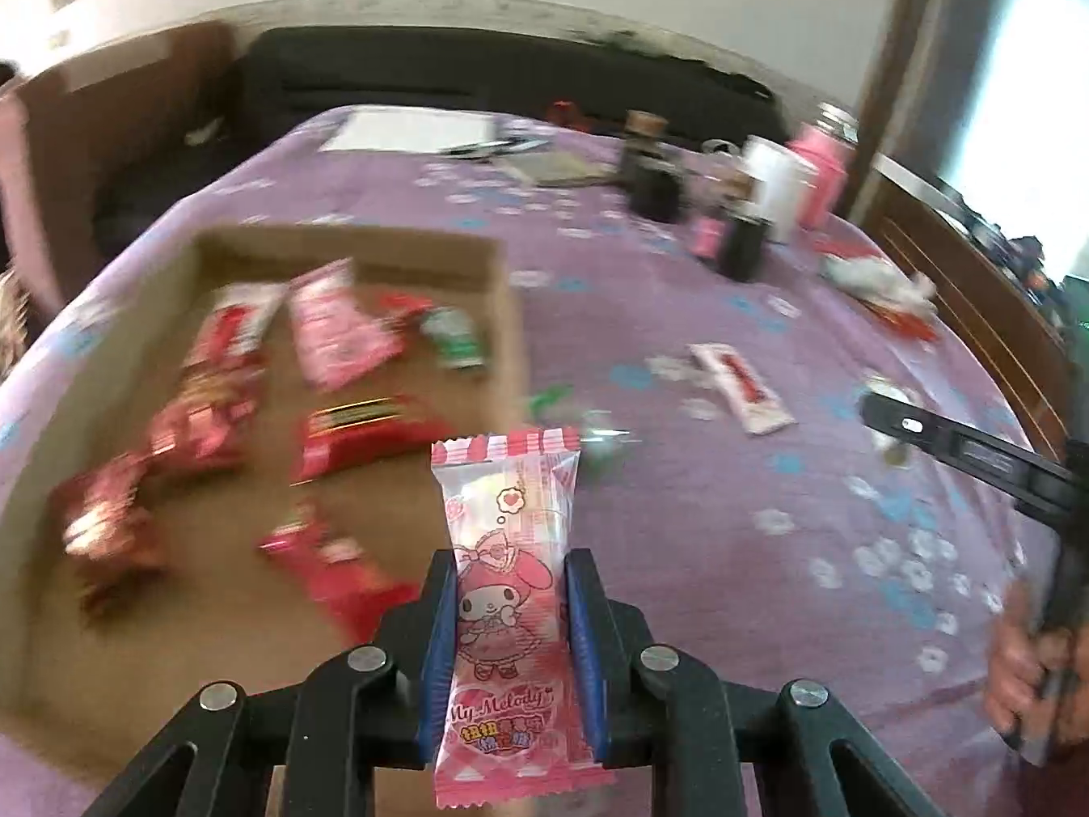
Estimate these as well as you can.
Q: Who's farther from the camera here, the cardboard tray or the small red packet located at [353, 434]?
A: the small red packet
B: the cardboard tray
A: A
Q: Looking at the small red packet located at [353, 434], how wide is it?
A: 1.0 inches
B: 0.4 inches
A: A
